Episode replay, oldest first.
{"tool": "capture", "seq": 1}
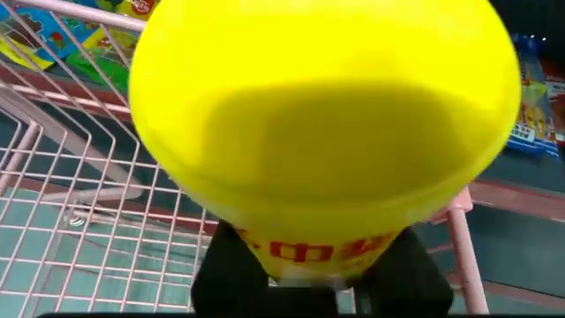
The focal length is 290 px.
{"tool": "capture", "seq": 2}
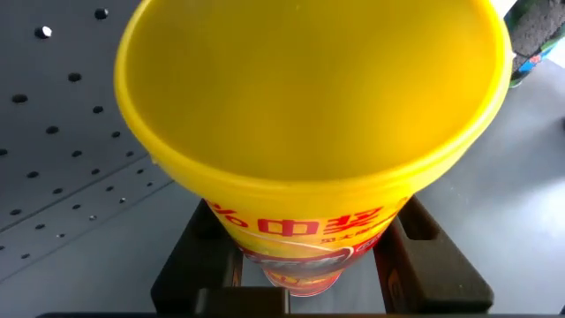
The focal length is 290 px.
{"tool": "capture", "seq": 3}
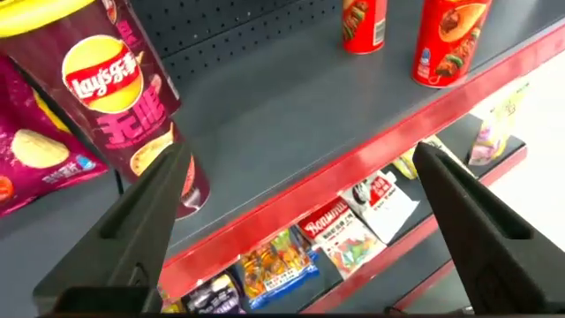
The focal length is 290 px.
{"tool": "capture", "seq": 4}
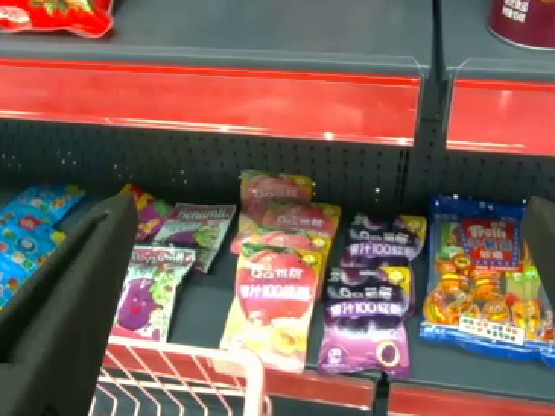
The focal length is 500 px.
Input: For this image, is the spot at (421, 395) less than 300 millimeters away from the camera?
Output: no
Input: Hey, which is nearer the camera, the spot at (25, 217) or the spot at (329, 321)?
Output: the spot at (329, 321)
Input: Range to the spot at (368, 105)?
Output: about 292 millimeters
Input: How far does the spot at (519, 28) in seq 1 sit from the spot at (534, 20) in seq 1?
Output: about 20 millimeters
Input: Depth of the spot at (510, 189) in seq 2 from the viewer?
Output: about 278 millimeters
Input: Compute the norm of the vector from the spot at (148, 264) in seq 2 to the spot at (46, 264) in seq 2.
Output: about 77 millimeters
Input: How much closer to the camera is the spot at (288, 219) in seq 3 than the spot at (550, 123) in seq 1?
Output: 119 millimeters
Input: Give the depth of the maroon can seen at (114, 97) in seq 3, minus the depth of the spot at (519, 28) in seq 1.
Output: -295 millimeters
